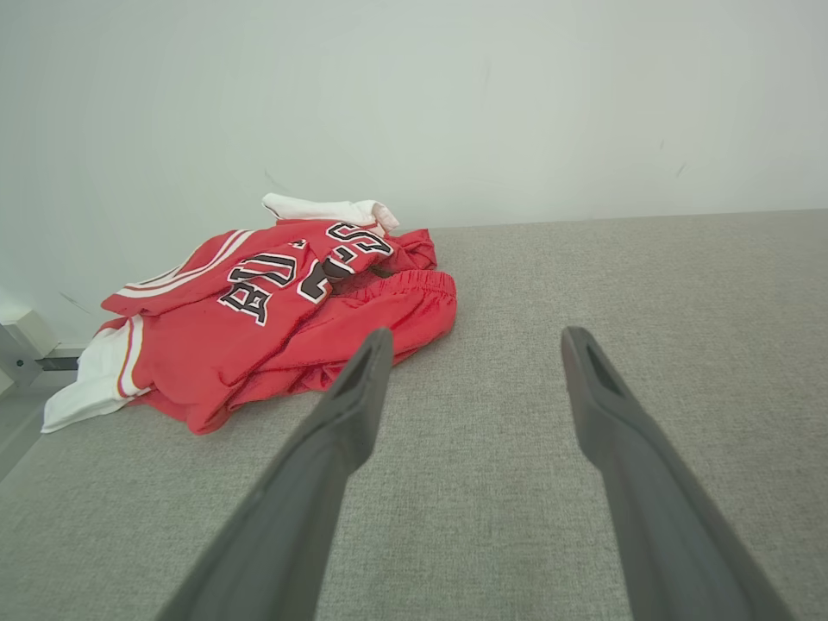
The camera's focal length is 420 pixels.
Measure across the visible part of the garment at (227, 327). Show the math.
Physical size ≈ 32.5 cm
Endpoints: (58, 392), (432, 250)
Size in the image = √((432 - 58)² + (392 - 250)²) = 400 px
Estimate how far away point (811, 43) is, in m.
0.50
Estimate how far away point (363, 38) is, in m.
0.51
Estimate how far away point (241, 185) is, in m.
0.62
